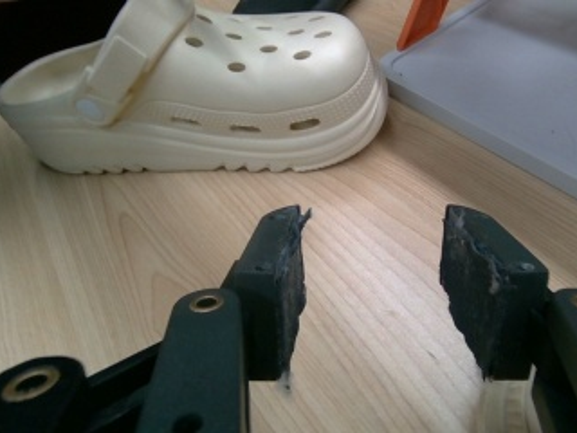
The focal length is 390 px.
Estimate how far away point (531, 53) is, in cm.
27.0
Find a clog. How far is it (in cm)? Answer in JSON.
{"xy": [206, 91], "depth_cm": 21.6}
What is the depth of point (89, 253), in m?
0.233
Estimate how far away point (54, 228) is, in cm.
25.1
